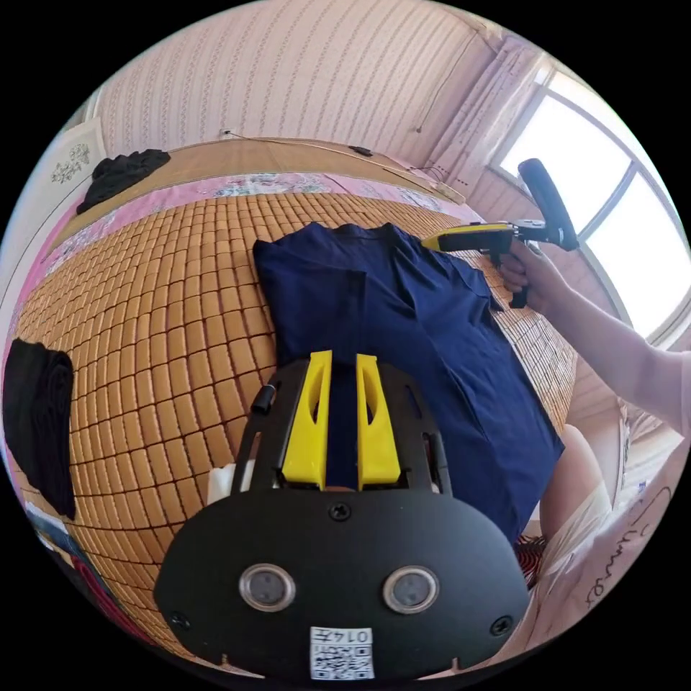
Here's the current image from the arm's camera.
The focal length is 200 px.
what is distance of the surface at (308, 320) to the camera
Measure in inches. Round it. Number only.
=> 10
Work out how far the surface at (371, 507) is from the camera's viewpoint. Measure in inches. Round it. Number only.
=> 2
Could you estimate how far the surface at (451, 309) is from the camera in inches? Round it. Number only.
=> 14
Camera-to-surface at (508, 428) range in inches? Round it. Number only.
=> 11
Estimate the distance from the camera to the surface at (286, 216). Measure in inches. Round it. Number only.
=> 15
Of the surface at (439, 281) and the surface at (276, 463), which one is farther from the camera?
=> surface at (439, 281)
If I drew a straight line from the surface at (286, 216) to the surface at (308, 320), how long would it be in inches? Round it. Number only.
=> 12
